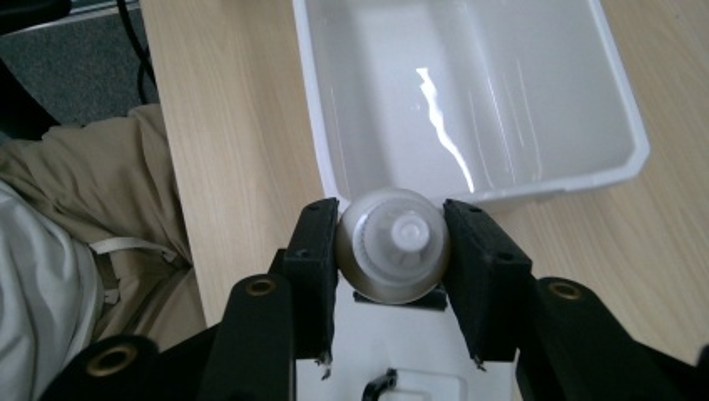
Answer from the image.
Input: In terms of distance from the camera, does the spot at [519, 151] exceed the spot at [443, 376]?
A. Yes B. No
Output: A. Yes
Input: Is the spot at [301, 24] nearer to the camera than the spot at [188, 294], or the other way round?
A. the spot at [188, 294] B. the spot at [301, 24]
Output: B. the spot at [301, 24]
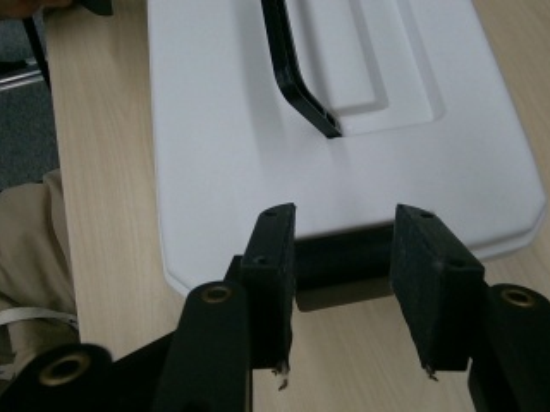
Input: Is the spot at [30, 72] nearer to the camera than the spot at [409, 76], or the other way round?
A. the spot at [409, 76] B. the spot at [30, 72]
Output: A. the spot at [409, 76]
